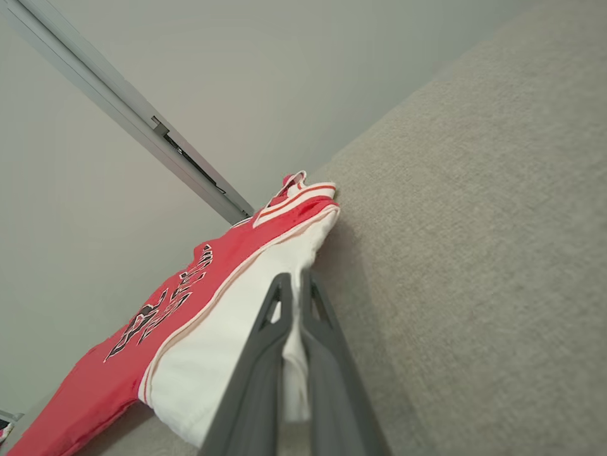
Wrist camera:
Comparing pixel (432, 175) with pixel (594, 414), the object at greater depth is pixel (432, 175).
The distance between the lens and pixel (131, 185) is 53.1 cm.
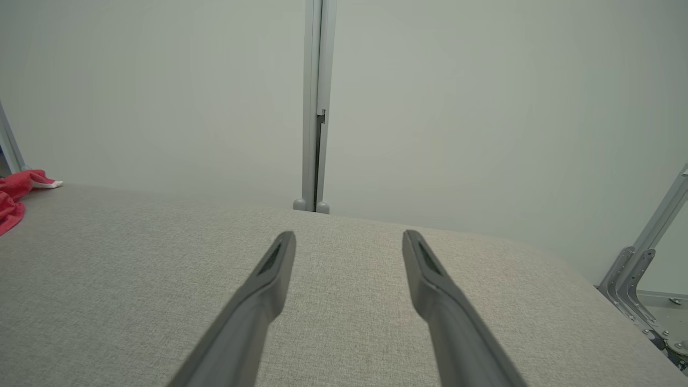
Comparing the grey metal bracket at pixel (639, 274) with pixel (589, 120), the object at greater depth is the grey metal bracket at pixel (639, 274).
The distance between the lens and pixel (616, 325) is 29.8 cm.
